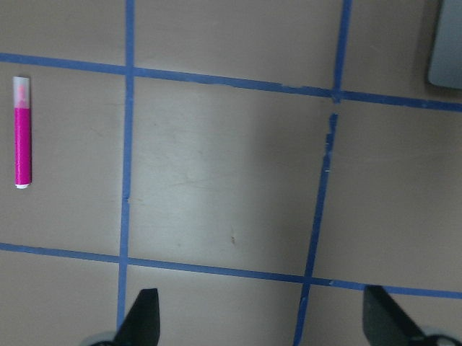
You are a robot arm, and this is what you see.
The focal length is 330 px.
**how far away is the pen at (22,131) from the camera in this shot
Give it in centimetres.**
37.9 cm

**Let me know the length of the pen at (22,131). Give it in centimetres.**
12.7 cm

